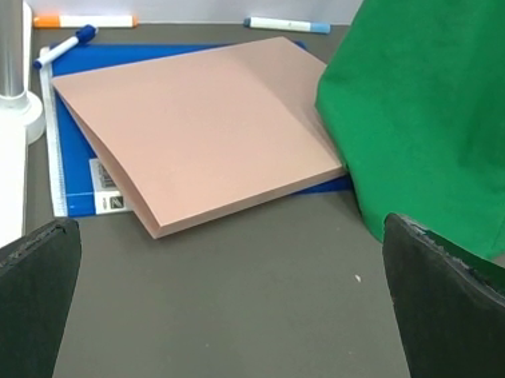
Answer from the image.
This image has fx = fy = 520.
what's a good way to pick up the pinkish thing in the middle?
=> pinch it by an edge
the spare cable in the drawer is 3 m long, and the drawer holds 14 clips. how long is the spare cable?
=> the spare cable is 3 m long.
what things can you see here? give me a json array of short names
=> ["pinkish folder", "blue folder", "green cloth", "markers", "gripper fingers"]
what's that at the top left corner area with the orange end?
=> a marker pen
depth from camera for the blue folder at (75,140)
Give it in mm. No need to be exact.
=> 478 millimeters
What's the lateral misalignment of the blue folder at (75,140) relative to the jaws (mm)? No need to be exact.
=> Left by 141 millimeters
